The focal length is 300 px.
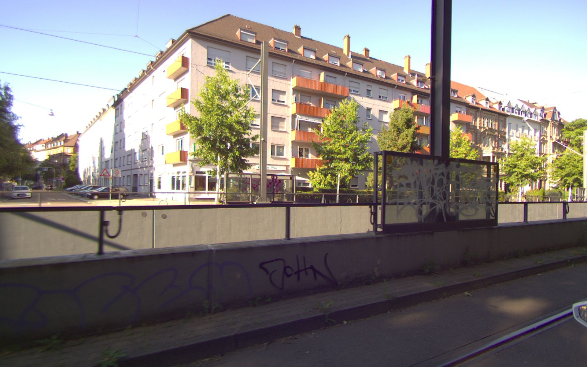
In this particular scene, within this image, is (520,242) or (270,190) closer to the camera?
(520,242)

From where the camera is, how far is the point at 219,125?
19.9 metres

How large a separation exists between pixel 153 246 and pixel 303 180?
25.7m

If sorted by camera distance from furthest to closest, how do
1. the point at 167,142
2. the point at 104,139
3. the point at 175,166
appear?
the point at 104,139 → the point at 167,142 → the point at 175,166

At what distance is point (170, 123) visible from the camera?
3212 centimetres

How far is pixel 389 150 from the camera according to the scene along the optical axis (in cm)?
3494

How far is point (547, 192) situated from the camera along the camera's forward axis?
173 ft

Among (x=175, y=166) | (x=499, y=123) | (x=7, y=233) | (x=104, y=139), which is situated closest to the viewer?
(x=7, y=233)

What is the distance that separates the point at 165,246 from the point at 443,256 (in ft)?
28.4

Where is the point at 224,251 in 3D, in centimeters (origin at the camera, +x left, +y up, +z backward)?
(266, -235, -1119)

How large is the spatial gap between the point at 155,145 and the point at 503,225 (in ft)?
116

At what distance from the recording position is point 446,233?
16.7 feet

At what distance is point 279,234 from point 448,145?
328 inches

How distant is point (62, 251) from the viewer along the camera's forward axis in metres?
8.84

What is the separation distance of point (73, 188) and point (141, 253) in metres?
72.4

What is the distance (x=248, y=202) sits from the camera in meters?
11.9

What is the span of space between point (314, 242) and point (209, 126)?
12.0 m

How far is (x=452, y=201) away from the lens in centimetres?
510

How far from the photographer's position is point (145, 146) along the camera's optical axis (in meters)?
38.8

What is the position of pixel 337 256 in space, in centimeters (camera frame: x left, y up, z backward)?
(-57, -91, -406)

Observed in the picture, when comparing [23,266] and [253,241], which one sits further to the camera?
[253,241]

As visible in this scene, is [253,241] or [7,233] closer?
[7,233]

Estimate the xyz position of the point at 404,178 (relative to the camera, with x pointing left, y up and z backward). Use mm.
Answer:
(-1642, 108, -4534)
